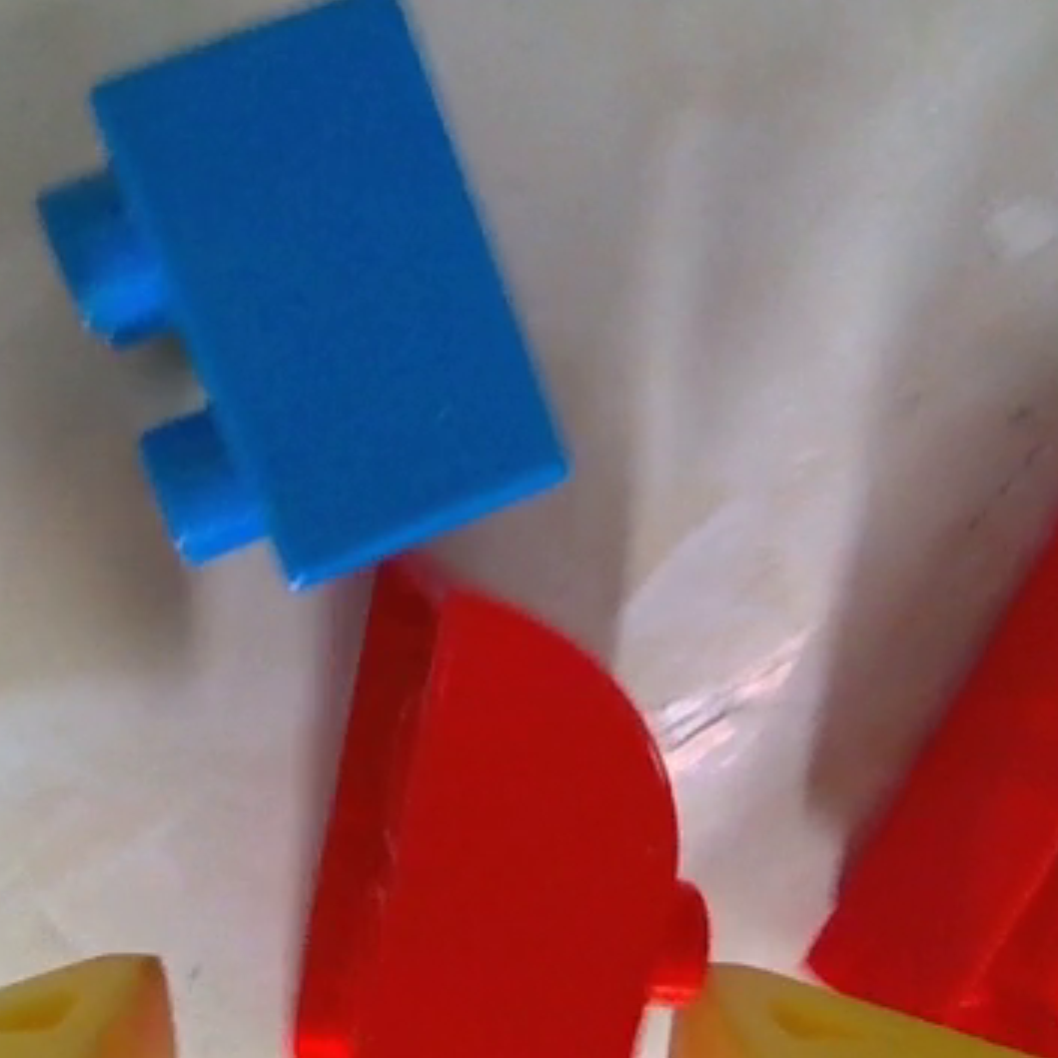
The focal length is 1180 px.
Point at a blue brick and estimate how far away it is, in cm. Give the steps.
Location: (289, 226)
Edge pixels: (197, 49), (384, 555)
Size in pixels = sqrt((384 - 197)^2 + (555 - 49)^2) = 539 px
Actual size ≈ 3.1 cm
Distance = focal length * actual size / size in pixels = 1180 * 3.1 / 539 = 6.8 cm
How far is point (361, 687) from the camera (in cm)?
10.3
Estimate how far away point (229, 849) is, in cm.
10.5
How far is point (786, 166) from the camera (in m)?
0.105
